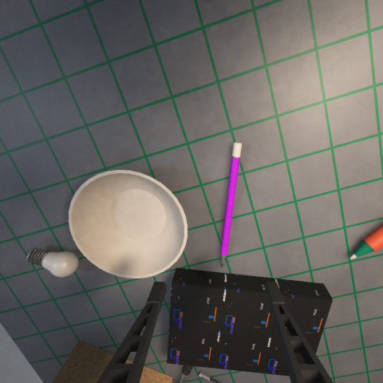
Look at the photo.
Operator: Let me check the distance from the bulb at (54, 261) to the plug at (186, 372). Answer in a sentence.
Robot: The Euclidean distance from the bulb at (54, 261) to the plug at (186, 372) measures 21.5 cm.
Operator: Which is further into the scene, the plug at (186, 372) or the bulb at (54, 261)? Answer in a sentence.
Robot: Given the plug at (186, 372) and the bulb at (54, 261), the farther one from the lens is the plug.
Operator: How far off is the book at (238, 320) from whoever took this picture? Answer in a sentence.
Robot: In this image, the depth of the book at (238, 320) is roughly 26.4 cm.
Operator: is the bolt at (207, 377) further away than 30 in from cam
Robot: No
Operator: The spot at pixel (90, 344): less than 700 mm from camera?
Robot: Yes
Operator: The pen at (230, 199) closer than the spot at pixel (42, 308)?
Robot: Yes
